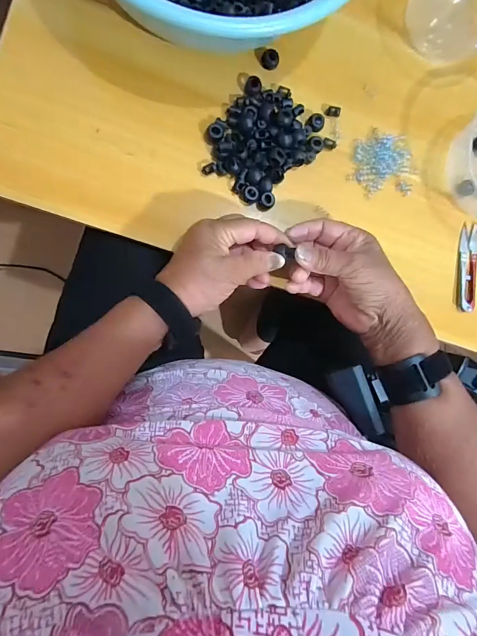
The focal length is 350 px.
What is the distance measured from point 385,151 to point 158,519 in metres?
0.41

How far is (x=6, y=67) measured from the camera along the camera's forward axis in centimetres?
31.6

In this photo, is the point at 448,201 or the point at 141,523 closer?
the point at 141,523

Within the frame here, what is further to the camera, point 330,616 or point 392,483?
point 392,483

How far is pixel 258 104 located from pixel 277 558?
0.38 metres

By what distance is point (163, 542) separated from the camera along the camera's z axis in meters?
0.16

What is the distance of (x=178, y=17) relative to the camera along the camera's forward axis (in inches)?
10.97

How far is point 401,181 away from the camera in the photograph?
392mm

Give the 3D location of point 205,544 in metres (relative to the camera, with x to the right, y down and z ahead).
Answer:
(-0.015, 0.105, 0.166)

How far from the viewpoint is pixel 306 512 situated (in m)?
0.19

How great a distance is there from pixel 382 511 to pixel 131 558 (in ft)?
0.42

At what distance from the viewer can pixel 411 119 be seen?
0.39 metres

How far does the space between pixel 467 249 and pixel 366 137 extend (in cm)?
17.8

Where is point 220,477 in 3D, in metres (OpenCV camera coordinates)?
(-0.010, 0.089, 0.199)

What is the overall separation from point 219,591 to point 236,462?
6.4 centimetres

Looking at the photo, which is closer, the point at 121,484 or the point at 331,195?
the point at 121,484

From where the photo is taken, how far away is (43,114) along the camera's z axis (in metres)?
0.33

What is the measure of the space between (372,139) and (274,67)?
128 millimetres

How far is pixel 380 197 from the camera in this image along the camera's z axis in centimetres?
39.2

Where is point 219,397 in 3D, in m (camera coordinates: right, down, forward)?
(-0.016, 0.065, 0.289)

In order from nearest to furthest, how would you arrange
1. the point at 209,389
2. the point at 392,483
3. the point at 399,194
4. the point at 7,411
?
the point at 392,483 → the point at 7,411 → the point at 209,389 → the point at 399,194

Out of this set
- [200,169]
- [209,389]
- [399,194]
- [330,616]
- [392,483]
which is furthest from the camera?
[399,194]

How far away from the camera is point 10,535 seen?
0.530 feet
